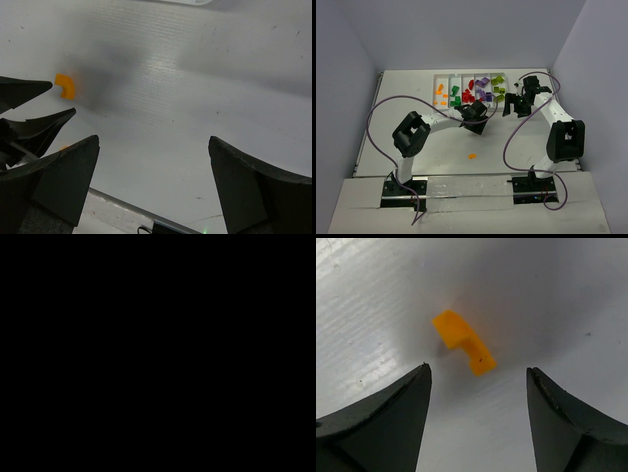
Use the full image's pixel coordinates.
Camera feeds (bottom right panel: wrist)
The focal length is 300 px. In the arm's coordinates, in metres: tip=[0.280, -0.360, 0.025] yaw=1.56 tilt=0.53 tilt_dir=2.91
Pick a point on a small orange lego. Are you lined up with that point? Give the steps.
Small orange lego: at (464, 341)
Where the gripper would land: (475, 359)
Gap right in the image ≈ -0.005 m
Gap up in the image ≈ 0.011 m
Image right, in the arm's axes = (cos(yaw), sin(yaw)) = (cos(1.56), sin(1.56)) = (0.011, 1.000)
Image up, in the arm's axes = (-sin(yaw), cos(yaw)) = (-1.000, 0.011)
Move = gap right · image right + gap up · image up = -0.005 · (0.011, 1.000) + 0.011 · (-1.000, 0.011) = (-0.011, -0.005) m
Target = tip + move = (0.280, -0.360) + (-0.011, -0.005) = (0.269, -0.365) m
Distance to move = √((-0.011)² + (-0.005)²) = 0.012 m
Lined up (within 0.02 m)? 0.012 < 0.02, so yes
